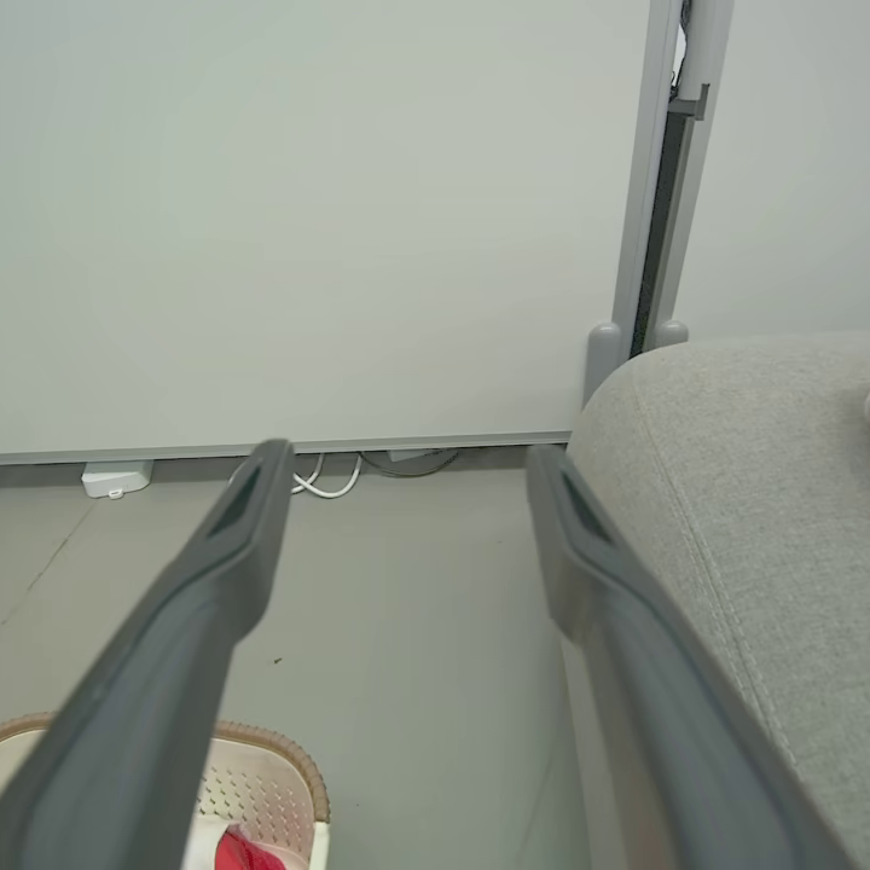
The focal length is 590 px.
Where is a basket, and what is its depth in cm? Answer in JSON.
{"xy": [260, 787], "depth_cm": 42.7}
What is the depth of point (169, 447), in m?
0.852
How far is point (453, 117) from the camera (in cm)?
59.7
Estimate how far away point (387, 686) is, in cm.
60.8
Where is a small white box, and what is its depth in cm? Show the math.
Pixel: (110, 479)
Edges: (82, 481), (150, 478)
Apparent size = √((150 - 82)² + (481 - 478)²) = 68 px
Actual size ≈ 9.8 cm
Depth = focal length × actual size / apparent size = 590 × 9.8 / 68 = 85.0 cm
